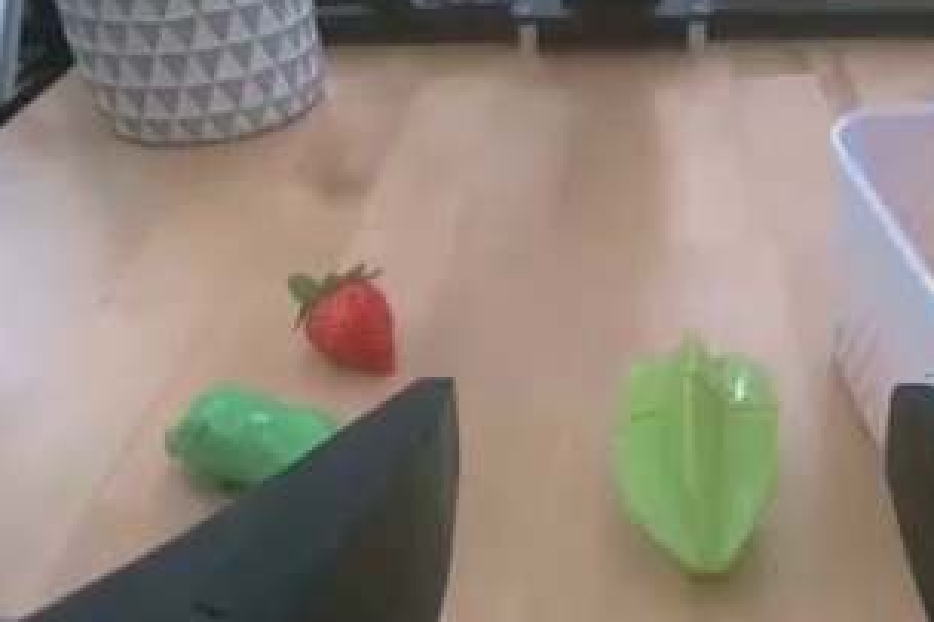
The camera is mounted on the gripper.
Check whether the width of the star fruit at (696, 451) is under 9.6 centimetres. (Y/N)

Y

